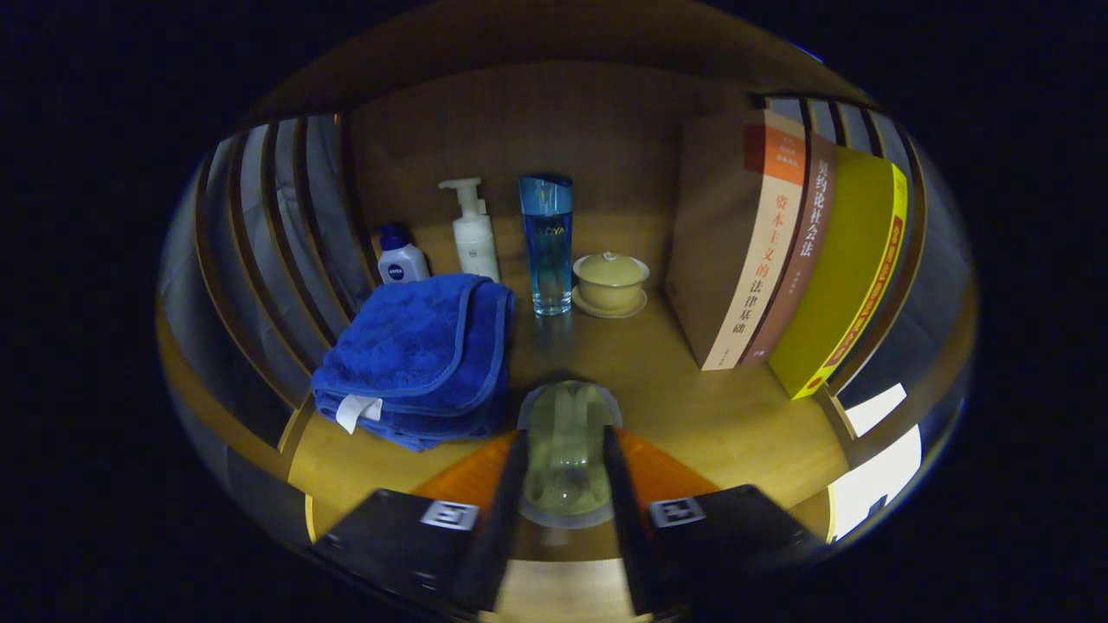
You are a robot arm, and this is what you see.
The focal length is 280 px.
Dragging both straight at the camera, does the white tag at pixel (359, 405) reach it after the small bottle at pixel (402, 265)?
Answer: no
Where would the white tag at pixel (359, 405) land, bottom or top, once the image is given a quarter-turn counterclockwise?
Answer: bottom
